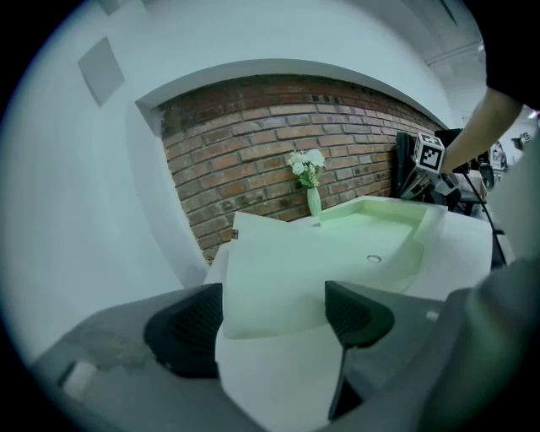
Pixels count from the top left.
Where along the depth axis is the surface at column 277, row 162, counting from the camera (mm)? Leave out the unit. 523
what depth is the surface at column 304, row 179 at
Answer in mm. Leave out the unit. 496
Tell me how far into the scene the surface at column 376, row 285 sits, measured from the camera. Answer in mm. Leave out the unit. 149
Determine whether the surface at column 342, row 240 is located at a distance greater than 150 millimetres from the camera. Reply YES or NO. YES
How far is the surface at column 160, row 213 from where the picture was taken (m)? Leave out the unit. 0.36
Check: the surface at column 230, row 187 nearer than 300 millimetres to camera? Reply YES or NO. NO
